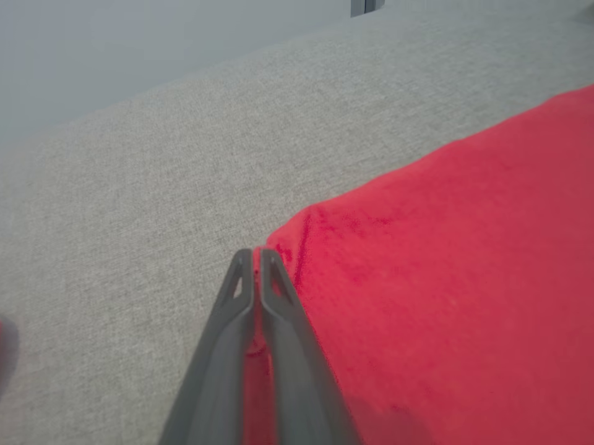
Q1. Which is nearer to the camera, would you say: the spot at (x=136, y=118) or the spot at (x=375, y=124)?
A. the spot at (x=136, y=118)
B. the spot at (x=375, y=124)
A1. B.

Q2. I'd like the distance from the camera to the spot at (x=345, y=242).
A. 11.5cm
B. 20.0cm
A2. A.

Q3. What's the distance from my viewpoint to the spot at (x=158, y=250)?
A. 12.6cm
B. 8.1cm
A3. A.

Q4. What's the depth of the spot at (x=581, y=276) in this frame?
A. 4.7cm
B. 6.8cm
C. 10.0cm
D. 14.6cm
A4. C.

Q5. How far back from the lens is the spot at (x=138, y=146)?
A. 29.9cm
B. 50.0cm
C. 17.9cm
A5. C.

